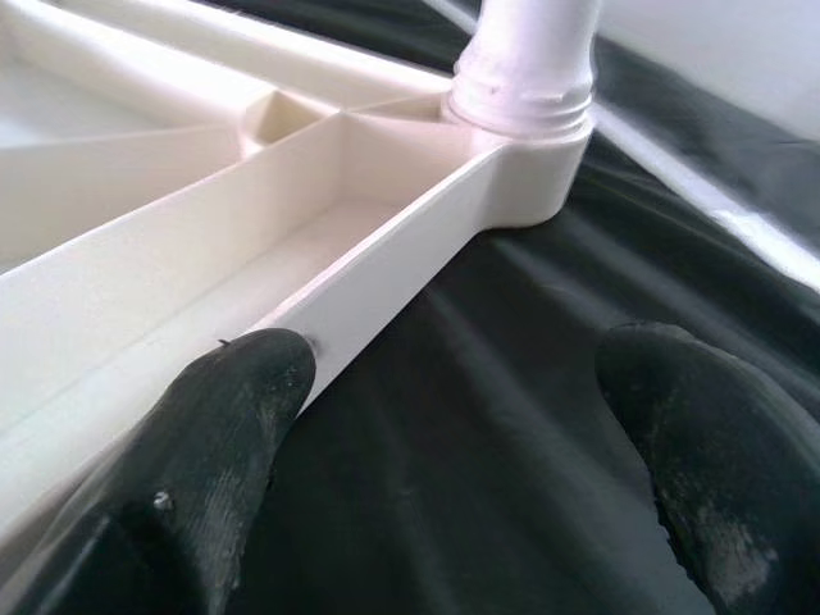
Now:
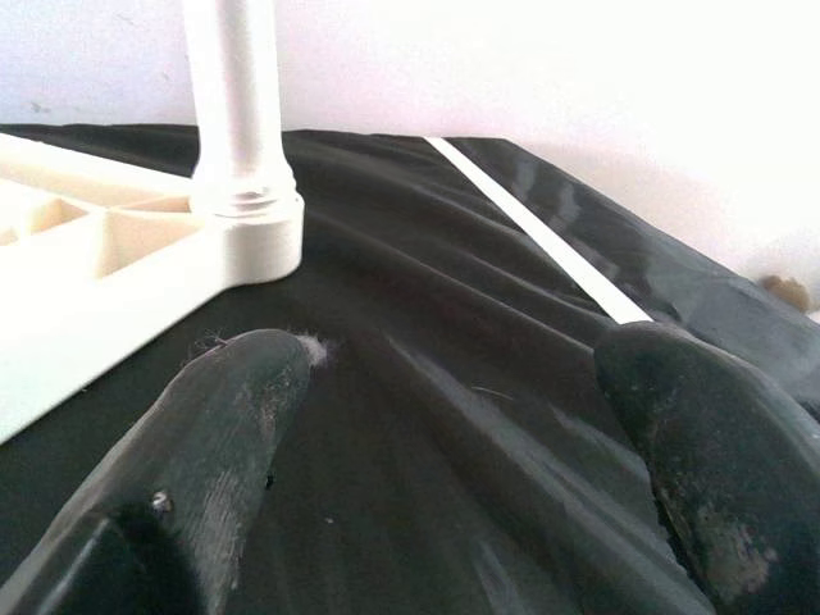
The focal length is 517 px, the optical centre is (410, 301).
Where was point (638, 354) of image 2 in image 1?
on the gripper
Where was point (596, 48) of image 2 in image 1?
out of view
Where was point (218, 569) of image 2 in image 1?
on the gripper
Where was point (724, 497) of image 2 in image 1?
on the gripper
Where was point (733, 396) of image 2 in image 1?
on the gripper
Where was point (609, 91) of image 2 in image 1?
out of view
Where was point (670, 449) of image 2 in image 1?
on the gripper
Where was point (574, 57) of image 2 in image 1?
out of view
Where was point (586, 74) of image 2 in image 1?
out of view
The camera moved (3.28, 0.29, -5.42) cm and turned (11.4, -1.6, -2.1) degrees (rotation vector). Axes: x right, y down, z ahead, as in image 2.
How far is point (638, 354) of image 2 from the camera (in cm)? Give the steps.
In image 1: it moves with the camera, so can't triangulate
Estimated depth ≈ 8.6 cm
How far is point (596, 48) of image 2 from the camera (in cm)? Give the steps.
In image 1: out of view, so can't triangulate
Estimated depth ≈ 49.3 cm
